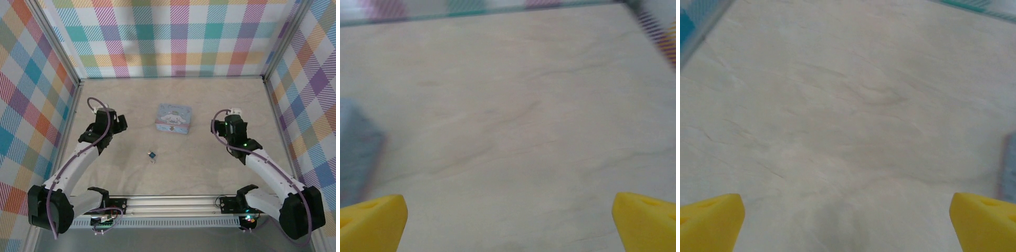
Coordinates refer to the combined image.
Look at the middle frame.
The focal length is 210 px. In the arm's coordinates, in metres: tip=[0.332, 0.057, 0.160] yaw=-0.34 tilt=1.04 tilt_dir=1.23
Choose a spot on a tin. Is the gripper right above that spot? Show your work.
Tin: at (356, 149)
Going straight down, the gripper lands at: (508, 237)
Gap right in the image ~ -0.183 m
Gap up in the image ~ 0.091 m
Image right, in the arm's axes = (cos(yaw), sin(yaw)) = (cos(-0.34), sin(-0.34)) = (0.943, -0.333)
Image up, in the arm's axes = (-sin(yaw), cos(yaw)) = (0.333, 0.943)
Move = gap right * image right + gap up * image up = -0.183 * (0.943, -0.333) + 0.091 * (0.333, 0.943) = (-0.142, 0.147) m
New position = tip + move = (0.332, 0.057) + (-0.142, 0.147) = (0.190, 0.204) m
Distance to move = sqrt((-0.142)**2 + 0.147**2) = 0.204 m
Lined up (within 0.02 m)? 0.204 >= 0.02, so no
